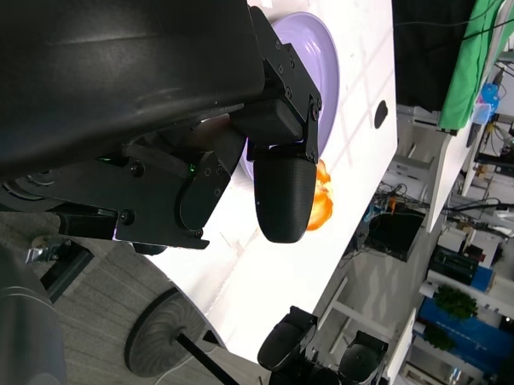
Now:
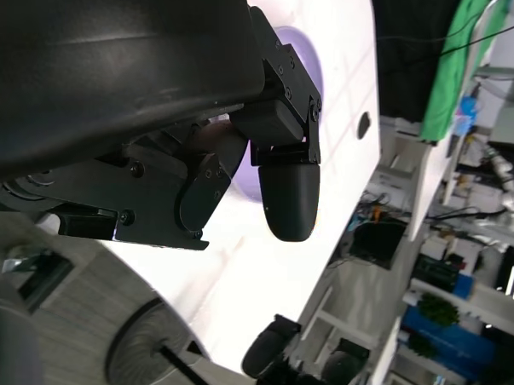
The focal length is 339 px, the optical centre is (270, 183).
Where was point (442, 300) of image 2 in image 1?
[460, 292]
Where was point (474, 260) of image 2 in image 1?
[493, 252]
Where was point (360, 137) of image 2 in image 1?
[377, 126]
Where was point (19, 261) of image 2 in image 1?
[41, 250]
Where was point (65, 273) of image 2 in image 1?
[85, 263]
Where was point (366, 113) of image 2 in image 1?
[383, 102]
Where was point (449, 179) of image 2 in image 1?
[469, 169]
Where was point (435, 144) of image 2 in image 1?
[454, 133]
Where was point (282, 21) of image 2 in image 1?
[296, 7]
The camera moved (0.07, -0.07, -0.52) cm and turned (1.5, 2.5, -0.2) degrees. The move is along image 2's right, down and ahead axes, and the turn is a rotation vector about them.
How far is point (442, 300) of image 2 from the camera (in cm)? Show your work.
Same point in image 1: (460, 292)
Lens distortion: small
Without the rotation = (460, 292) rotated by (-1.5, -2.5, 0.2) degrees = (442, 300)
Disparity in x = 442 - 442 = 0 px, too small to triangulate
Estimated depth ≈ 439.7 cm
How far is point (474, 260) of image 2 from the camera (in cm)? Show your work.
Same point in image 1: (493, 252)
Lens distortion: small
Without the rotation = (493, 252) rotated by (-1.5, -2.5, 0.2) degrees = (473, 260)
Disparity in x = 473 - 474 = -1 px, too small to triangulate
Estimated depth ≈ 436.9 cm
